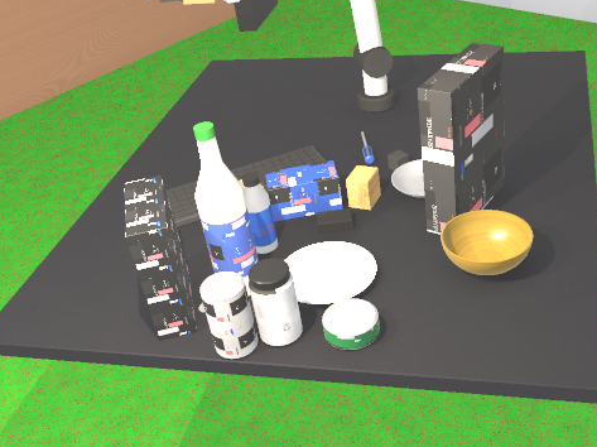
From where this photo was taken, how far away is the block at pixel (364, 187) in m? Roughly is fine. 1.5 metres.
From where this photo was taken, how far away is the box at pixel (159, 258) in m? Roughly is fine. 1.2 metres.
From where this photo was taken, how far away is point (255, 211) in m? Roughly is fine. 1.4 metres.
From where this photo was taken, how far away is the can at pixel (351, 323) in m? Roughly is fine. 1.2 metres.
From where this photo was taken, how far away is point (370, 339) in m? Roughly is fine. 1.2 metres.
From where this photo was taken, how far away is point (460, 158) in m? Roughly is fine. 1.3 metres.
